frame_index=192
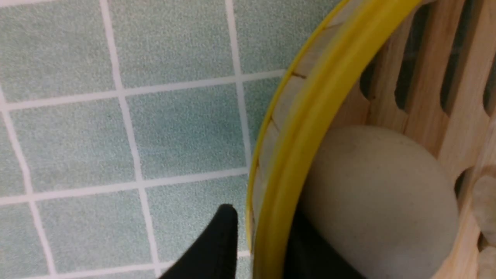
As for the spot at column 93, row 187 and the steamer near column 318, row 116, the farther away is the spot at column 93, row 187.
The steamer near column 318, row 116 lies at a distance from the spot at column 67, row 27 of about 10.6 cm.
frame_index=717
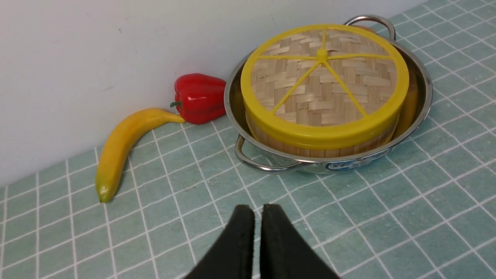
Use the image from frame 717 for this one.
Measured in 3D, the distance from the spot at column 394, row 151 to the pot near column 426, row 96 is 8.4 cm.
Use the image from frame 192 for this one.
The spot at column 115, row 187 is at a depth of 14.5 cm.
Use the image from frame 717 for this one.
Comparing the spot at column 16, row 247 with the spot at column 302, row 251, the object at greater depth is the spot at column 16, row 247.
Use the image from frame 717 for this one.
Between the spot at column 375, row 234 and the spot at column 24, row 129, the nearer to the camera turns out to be the spot at column 375, row 234.
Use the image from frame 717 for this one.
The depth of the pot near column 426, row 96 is 44.1 cm.
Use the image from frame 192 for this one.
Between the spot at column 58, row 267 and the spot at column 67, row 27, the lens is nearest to the spot at column 67, row 27.
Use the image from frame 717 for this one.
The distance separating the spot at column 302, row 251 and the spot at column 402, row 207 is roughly 38.6 cm.
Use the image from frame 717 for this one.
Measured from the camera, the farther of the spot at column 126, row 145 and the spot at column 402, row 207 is the spot at column 126, row 145.
